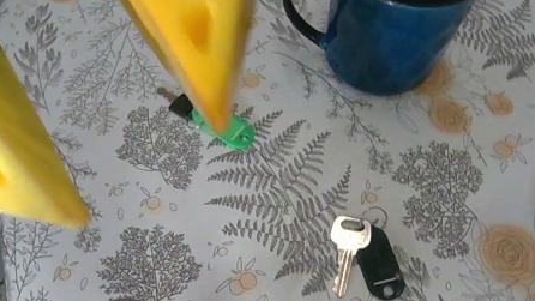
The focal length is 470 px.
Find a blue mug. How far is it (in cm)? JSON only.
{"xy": [397, 6], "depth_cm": 26.3}
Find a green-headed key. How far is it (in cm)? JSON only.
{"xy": [235, 136], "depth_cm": 32.8}
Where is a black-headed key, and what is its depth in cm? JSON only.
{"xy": [371, 258], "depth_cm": 28.8}
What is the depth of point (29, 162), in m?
0.073
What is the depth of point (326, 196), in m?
0.310
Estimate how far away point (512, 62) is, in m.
0.351
